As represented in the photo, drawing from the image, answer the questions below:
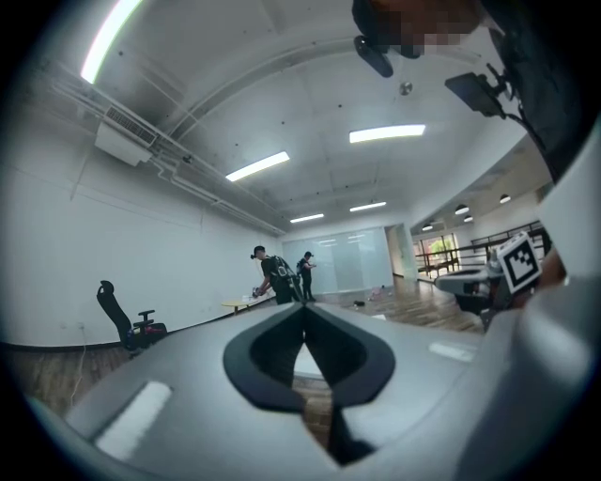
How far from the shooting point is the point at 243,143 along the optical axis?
7.441 ft

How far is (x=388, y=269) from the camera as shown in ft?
14.48

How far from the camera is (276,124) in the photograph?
79.40 inches

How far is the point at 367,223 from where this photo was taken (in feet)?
16.12

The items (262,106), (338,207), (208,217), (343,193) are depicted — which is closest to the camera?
(262,106)

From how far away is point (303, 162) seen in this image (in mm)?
3051

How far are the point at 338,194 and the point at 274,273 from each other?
3500mm

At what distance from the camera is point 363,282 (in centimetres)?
456.9

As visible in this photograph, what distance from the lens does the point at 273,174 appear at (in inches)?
131.83

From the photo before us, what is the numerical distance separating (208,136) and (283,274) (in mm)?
2673

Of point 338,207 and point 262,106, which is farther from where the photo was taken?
point 338,207

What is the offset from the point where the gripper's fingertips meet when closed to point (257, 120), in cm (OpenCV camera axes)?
(-71.7, -194.4, 176.8)

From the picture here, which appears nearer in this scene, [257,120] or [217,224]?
[257,120]

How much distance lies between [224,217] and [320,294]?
3.94m

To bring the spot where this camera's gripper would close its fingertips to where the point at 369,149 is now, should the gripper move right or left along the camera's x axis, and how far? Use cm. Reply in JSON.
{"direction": "right", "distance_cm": 154.3}

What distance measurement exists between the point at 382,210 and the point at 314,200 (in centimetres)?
259.7

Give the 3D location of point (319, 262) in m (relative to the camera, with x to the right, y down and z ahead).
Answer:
(0.671, 0.938, 5.160)

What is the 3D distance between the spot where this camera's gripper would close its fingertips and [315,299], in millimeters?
4528

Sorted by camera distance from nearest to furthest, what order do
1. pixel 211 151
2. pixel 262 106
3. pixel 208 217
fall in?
1. pixel 262 106
2. pixel 211 151
3. pixel 208 217

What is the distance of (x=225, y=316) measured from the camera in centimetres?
278.6

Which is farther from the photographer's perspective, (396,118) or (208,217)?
(208,217)

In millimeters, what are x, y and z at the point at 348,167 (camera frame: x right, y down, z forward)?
(1228, -1806, 3387)

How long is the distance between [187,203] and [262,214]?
251.5 centimetres

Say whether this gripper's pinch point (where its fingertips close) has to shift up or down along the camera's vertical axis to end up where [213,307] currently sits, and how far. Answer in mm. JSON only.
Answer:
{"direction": "down", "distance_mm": 1446}

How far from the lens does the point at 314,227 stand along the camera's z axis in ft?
17.98

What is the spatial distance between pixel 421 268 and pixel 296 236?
4.89 meters

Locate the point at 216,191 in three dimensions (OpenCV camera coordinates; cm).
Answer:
(-199.2, -107.9, 296.8)
